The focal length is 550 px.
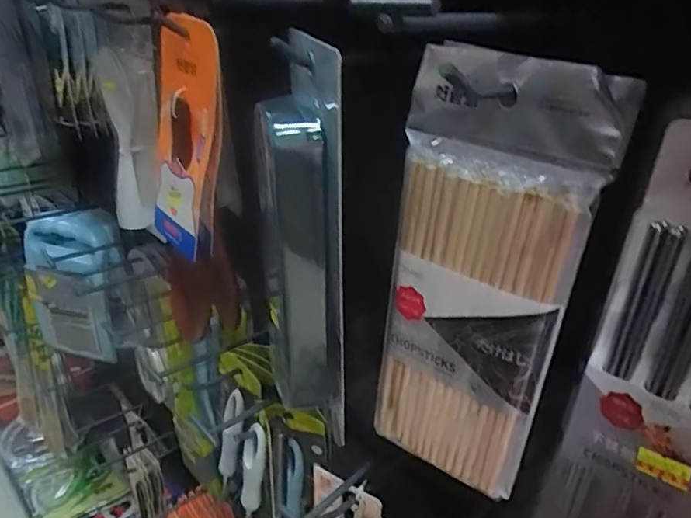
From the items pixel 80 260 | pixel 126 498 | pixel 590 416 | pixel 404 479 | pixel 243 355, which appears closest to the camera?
pixel 590 416

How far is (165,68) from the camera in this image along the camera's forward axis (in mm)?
410

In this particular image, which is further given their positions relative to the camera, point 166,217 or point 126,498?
point 126,498

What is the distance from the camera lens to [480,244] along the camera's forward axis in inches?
11.28

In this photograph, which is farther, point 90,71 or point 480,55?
point 90,71

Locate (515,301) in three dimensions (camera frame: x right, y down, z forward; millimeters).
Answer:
(88, 22, 284)

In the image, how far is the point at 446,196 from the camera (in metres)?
0.290

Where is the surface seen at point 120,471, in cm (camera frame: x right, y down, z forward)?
(-61.0, 57.8, 148.1)

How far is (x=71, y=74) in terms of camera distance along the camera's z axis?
2.001 feet

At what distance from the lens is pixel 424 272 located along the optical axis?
1.033 ft

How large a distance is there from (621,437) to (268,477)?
0.349 metres

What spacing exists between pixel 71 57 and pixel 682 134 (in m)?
0.681

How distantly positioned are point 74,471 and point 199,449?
1055 millimetres

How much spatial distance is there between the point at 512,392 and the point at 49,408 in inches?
51.14

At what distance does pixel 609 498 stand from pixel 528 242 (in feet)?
0.446

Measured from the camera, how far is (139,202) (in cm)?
62.4

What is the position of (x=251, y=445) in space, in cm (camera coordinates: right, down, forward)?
(-8.7, 17.2, 50.3)

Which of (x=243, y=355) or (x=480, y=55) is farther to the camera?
(x=243, y=355)

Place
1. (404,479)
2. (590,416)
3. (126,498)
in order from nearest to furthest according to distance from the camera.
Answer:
(590,416), (404,479), (126,498)

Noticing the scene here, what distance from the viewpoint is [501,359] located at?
30.0cm

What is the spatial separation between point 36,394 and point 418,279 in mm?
1293

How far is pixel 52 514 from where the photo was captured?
138.7cm

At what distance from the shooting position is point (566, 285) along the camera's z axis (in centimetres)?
27.1
